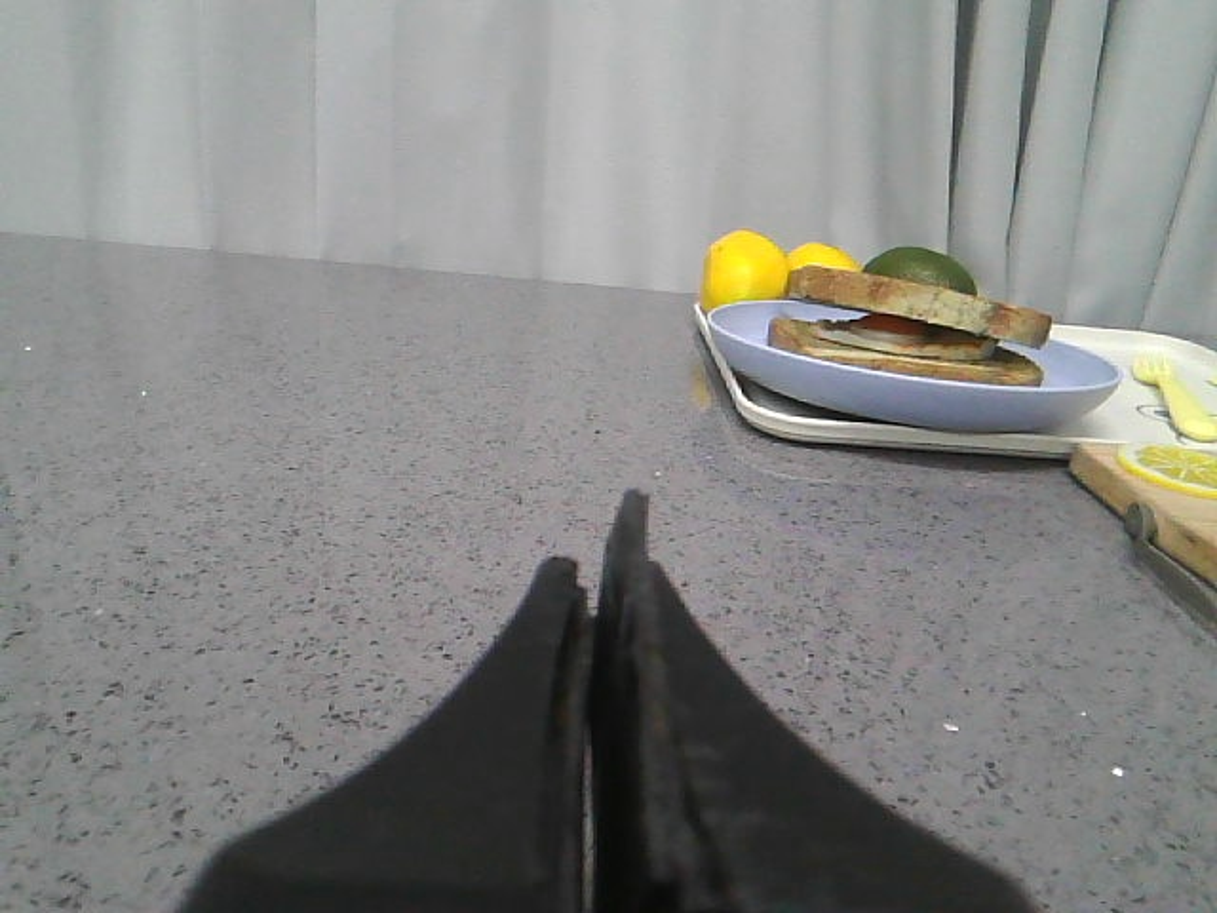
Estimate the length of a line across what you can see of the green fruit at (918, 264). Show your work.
Real span ≈ 6.4 cm
Endpoints: (878, 256), (971, 276)
Apparent span = √((971 − 878)² + (276 − 256)²) = 95 px
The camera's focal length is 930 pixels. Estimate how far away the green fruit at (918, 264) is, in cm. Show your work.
Depth = focal length × real span ÷ apparent span = 930 × 6.4 ÷ 95 = 62.7 cm
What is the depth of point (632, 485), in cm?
40.3
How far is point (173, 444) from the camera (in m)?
0.405
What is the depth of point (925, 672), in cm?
29.2
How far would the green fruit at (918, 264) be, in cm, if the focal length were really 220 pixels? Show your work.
Depth = focal length × real span ÷ apparent span = 220 × 6.4 ÷ 95 = 14.8 cm
